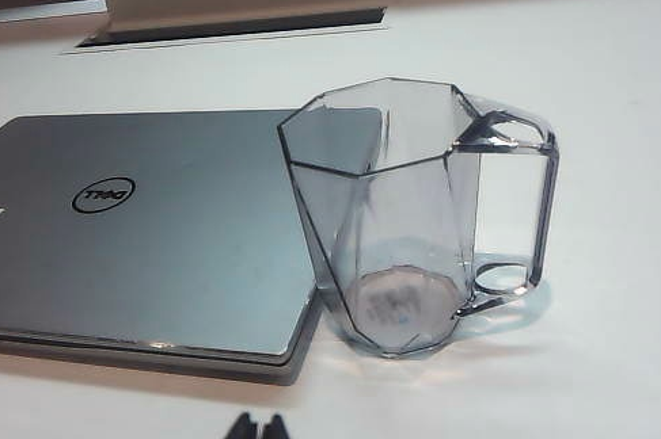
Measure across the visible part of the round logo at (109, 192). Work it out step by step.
True size ~ 4.0 cm
Edge pixels: (72, 207), (134, 183)
Apparent size = sqrt((134 - 72)**2 + (207 - 183)**2) = 66 px
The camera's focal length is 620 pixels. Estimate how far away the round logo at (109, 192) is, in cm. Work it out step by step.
Depth = focal length * true size / apparent size = 620 * 4.0 / 66 = 37.6 cm
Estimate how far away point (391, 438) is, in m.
0.241
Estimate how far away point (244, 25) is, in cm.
70.5
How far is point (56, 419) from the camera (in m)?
0.276
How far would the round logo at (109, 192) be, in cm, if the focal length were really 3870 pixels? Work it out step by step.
Depth = focal length * true size / apparent size = 3870 * 4.0 / 66 = 234.5 cm
